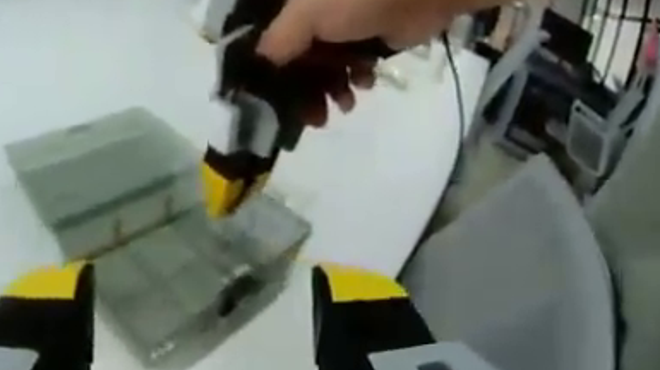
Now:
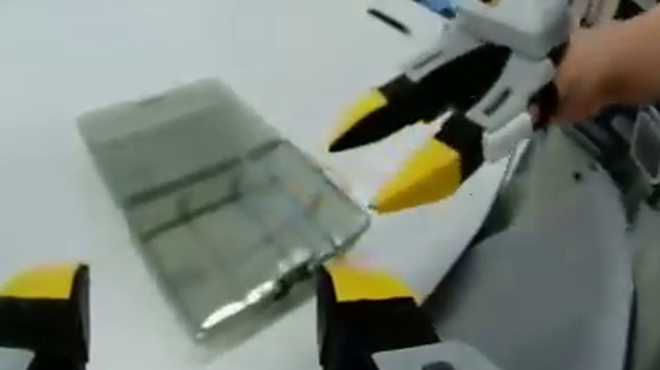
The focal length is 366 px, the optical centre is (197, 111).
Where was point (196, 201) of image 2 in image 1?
[130, 223]
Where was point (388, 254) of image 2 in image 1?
[333, 261]
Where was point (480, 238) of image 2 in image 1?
[426, 237]
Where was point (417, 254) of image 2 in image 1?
[363, 259]
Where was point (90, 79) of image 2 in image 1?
[17, 113]
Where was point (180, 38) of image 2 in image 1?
[106, 73]
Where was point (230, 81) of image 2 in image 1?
[156, 111]
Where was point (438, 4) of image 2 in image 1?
hidden
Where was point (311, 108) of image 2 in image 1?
hidden
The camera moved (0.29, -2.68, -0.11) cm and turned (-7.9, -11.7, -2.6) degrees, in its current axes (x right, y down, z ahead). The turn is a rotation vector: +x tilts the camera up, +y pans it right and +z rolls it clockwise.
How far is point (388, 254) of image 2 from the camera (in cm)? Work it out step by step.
Match in image 1: (333, 261)
Lens distortion: too large to triangulate
Depth by eye ~ 28.1 cm
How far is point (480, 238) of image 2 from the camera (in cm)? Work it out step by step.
Match in image 1: (426, 237)
Lens distortion: too large to triangulate
Depth by eye ~ 28.3 cm
